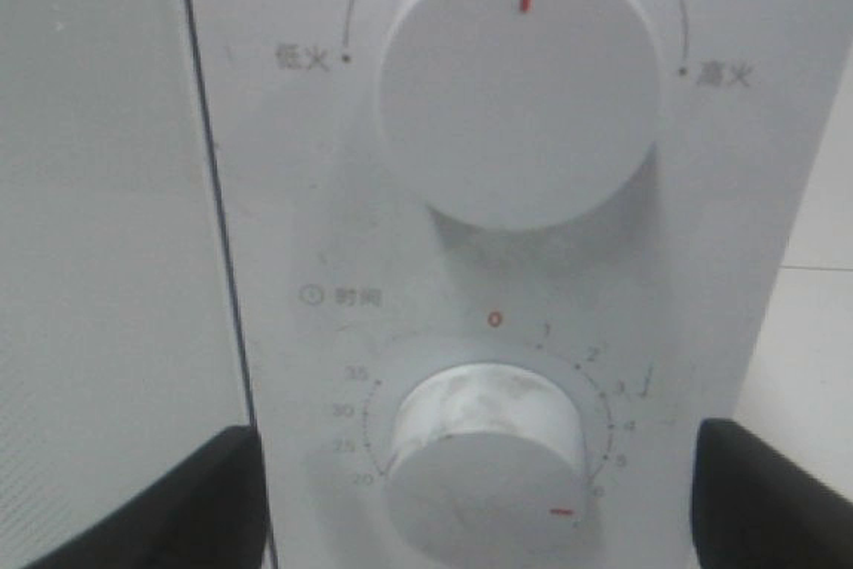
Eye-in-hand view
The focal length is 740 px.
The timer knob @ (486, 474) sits 0.6 cm from the gripper's fingertips.
